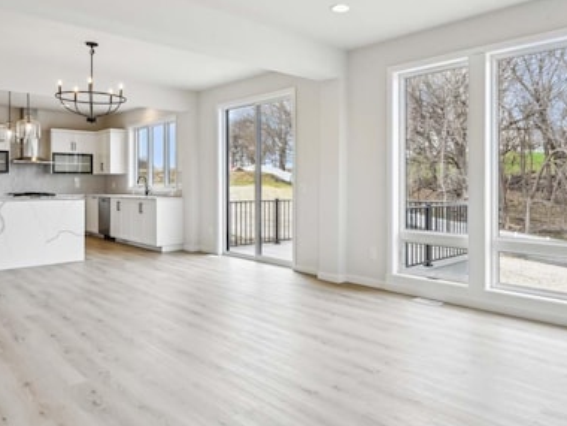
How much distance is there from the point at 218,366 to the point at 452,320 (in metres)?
2.05

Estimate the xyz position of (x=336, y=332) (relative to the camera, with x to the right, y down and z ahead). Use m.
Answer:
(0.41, 0.91, 3.67)

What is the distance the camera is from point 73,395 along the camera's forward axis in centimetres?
267

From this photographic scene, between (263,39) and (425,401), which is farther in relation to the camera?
(263,39)

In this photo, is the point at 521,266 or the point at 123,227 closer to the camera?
the point at 521,266

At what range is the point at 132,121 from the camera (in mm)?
9728

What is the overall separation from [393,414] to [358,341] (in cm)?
108

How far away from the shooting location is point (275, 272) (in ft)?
19.8

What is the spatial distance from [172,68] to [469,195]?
4.09 meters

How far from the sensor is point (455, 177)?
4551 millimetres

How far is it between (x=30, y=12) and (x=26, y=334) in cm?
236

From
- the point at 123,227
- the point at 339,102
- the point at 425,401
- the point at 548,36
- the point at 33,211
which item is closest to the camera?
the point at 425,401

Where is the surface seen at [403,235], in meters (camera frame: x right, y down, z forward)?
(1.30, 0.23, 5.02)

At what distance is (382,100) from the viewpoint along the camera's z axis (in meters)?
5.02

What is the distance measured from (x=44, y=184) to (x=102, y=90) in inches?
158

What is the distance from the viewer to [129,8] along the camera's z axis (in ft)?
11.5

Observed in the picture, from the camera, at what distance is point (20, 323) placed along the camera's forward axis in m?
3.98

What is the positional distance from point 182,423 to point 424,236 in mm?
3254

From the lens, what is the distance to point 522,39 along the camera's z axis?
3.85 metres

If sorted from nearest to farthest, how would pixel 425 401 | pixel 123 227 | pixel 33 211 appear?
pixel 425 401
pixel 33 211
pixel 123 227

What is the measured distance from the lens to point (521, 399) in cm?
252

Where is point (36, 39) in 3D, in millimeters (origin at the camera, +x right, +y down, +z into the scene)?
(-2520, -1780, 4791)
